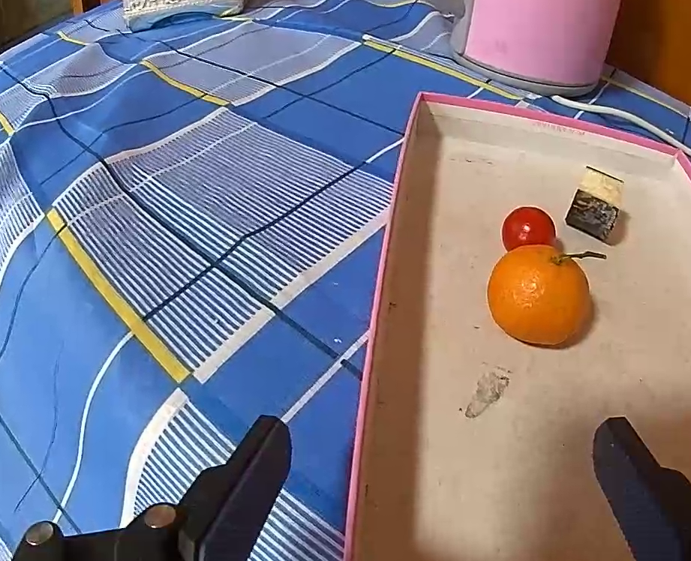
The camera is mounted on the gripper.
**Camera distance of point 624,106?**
The depth is 34.9 cm.

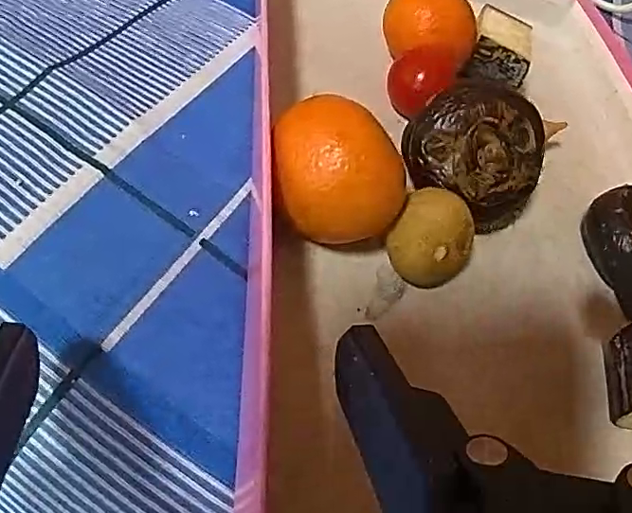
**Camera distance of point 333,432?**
The depth is 14.3 cm.

